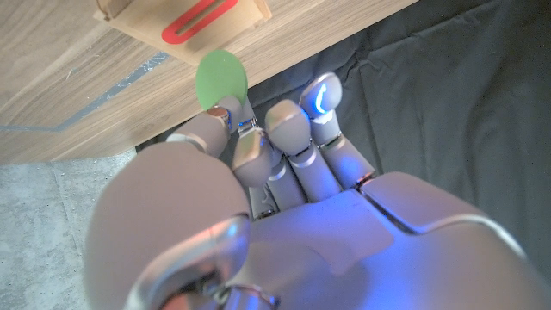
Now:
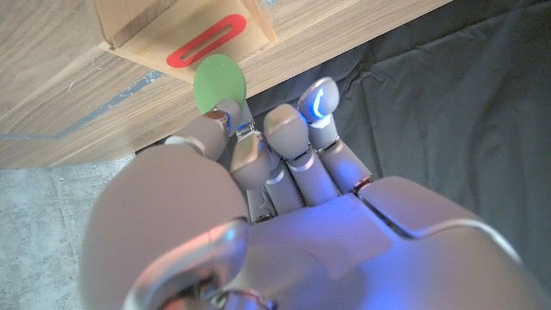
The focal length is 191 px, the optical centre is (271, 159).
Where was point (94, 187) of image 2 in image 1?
[95, 182]
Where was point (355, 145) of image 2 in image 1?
[353, 132]
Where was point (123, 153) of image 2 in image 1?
[123, 148]
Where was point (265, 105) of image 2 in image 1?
[264, 96]
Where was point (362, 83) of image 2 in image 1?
[360, 71]
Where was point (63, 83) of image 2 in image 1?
[61, 70]
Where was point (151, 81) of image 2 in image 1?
[149, 70]
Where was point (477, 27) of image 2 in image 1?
[473, 11]
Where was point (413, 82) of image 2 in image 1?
[410, 69]
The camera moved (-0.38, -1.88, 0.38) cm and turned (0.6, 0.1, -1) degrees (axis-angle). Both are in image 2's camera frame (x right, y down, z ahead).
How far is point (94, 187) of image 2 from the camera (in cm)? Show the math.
Match in image 1: (95, 182)
Lens distortion: small
Corrected for the turn = (95, 182) rotated by (-0.6, -0.1, 1) degrees = (94, 181)
Shift in y = 181 - 187 = -6 px, too small to triangulate
Depth ~ 63.5 cm
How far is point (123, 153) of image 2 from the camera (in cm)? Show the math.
Match in image 1: (123, 148)
Lens distortion: small
Corrected for the turn = (123, 148) rotated by (-0.6, -0.1, 1) degrees = (123, 147)
Shift in y = 147 - 153 = -6 px, too small to triangulate
Depth ~ 65.8 cm
